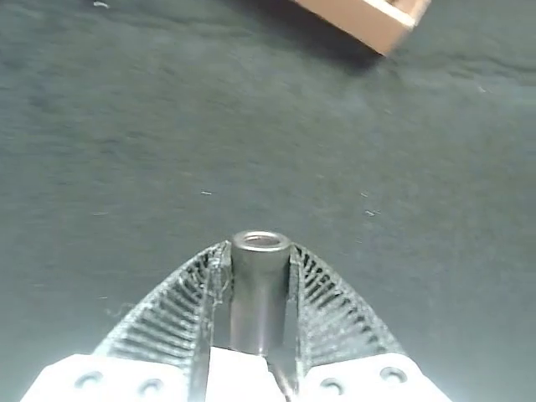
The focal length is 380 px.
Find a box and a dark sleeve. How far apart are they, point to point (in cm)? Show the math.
Box: pixel (360, 18), depth ≈ 24.5 cm
Dark sleeve: pixel (259, 290), depth ≈ 12.3 cm
Gap across the image ≈ 15.7 cm
Depth gap = 24.5 − 12.3 = 12.2 cm
Total distance = √(gap across the image² + depth gap²) = √(15.7² + 12.2²) = 19.9 cm
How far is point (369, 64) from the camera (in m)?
0.27
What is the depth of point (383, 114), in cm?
27.0
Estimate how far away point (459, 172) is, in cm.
27.3
